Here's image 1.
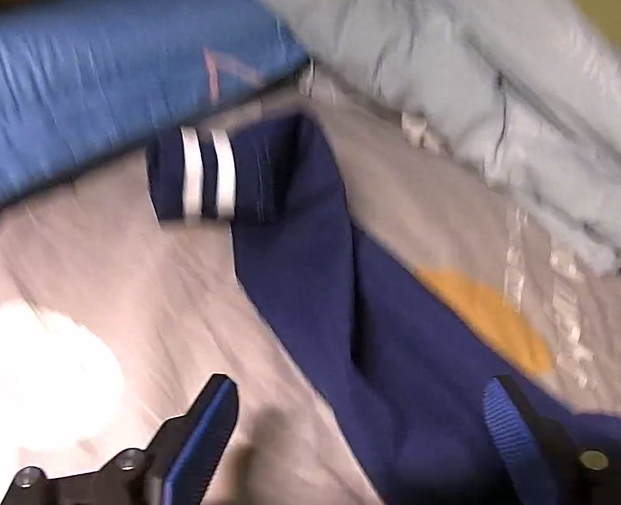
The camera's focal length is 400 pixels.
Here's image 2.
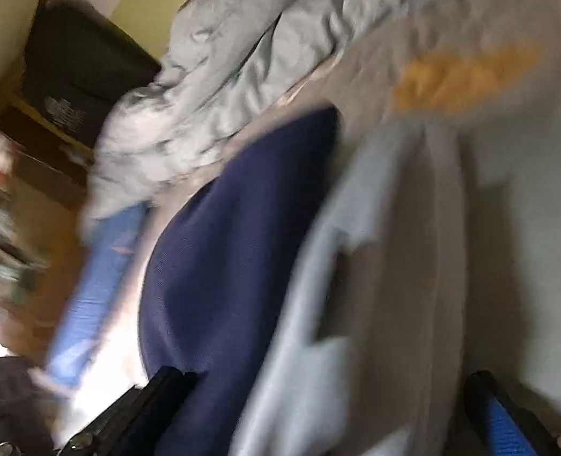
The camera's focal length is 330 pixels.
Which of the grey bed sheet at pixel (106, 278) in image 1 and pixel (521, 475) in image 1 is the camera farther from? It would be the grey bed sheet at pixel (106, 278) in image 1.
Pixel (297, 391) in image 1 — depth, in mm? Depth: 158 mm.
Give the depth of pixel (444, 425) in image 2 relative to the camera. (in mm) That's 84 mm.
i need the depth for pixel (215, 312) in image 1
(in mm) Its depth is about 180 mm.
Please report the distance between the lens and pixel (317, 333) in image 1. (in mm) About 159 mm.
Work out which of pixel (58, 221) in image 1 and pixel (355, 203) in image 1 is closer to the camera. Pixel (58, 221) in image 1.
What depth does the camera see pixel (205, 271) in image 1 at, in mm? I'd estimate 202 mm.
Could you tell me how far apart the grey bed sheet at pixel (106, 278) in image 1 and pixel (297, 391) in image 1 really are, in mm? It's about 108 mm.
